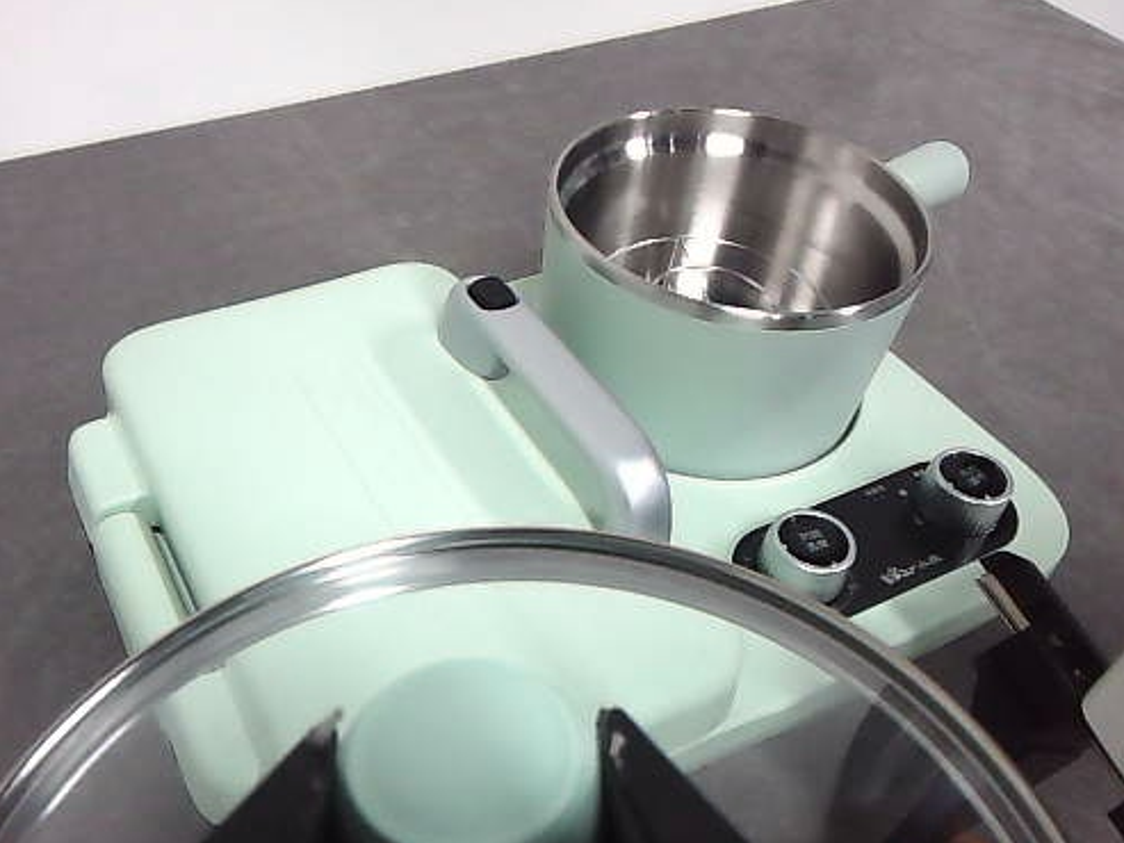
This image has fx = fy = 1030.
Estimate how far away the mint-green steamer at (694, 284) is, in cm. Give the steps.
True size ≈ 14.3 cm
Edge pixels: (546, 235), (887, 348)
Size in pixels = √((887 - 546)² + (348 - 235)²) = 359 px
Depth = focal length × true size / size in pixels = 1030 × 14.3 / 359 = 41.0 cm
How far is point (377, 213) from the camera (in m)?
0.664
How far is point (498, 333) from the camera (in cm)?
39.4
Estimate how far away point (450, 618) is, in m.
0.193
